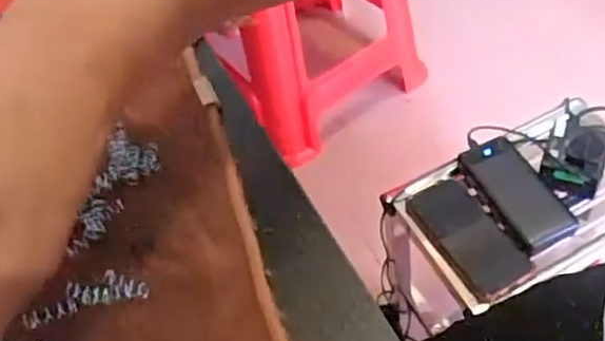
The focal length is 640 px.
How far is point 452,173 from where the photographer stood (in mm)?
813

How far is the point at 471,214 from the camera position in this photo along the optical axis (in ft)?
2.50

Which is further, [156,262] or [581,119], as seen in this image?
[581,119]

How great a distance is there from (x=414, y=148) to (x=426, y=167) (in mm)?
53

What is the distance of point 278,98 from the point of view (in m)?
1.21

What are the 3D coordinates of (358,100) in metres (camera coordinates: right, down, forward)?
(0.115, -0.140, 1.278)

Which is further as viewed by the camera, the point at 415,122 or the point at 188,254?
the point at 415,122

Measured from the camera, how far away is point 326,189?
4.289 ft

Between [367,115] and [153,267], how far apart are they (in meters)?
1.07

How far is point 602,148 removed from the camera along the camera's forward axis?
0.74 meters

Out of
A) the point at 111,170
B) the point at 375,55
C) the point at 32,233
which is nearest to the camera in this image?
the point at 32,233

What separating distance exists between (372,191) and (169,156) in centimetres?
105.2

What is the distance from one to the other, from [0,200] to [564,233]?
2.184 ft

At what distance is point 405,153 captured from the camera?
53.48 inches

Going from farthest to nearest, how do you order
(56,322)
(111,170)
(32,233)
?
(111,170)
(56,322)
(32,233)

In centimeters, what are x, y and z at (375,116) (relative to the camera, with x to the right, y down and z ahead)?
(15.3, -11.1, 131.1)

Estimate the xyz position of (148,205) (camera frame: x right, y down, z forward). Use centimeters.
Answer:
(-6.6, 1.5, 28.4)

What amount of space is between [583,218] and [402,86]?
24.23 inches

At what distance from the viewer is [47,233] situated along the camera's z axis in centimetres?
19.5

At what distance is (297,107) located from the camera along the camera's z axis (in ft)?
4.05

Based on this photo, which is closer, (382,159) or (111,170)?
(111,170)

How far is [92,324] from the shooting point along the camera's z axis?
253 millimetres

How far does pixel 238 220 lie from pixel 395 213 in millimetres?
543
